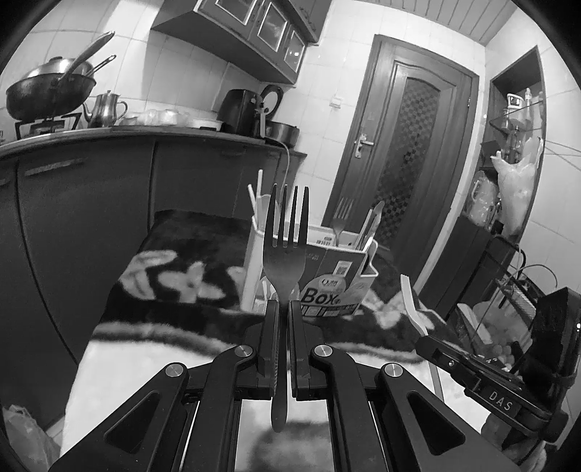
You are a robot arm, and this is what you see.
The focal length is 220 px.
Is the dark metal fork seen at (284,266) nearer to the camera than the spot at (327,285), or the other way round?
the dark metal fork seen at (284,266)
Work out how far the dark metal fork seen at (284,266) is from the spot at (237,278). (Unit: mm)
approximately 239 mm
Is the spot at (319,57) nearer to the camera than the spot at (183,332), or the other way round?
the spot at (183,332)
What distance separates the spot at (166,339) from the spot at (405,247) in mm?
approximately 1641 mm
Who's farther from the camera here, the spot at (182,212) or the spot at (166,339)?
the spot at (182,212)
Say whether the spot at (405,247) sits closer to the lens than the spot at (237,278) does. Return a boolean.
false
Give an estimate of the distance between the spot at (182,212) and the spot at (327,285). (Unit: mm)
approximately 404 mm
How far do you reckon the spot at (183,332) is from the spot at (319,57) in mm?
approximately 1881 mm
